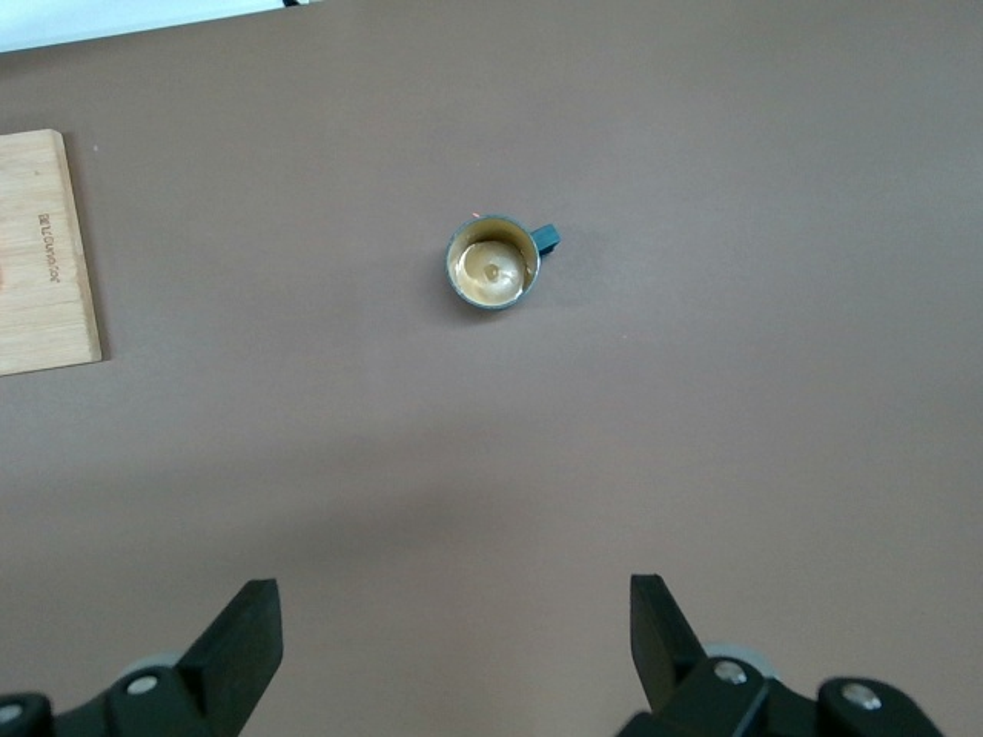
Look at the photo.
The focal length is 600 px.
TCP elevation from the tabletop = 45.6 cm
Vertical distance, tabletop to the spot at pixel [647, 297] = 0.0 cm
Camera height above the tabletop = 61.6 cm
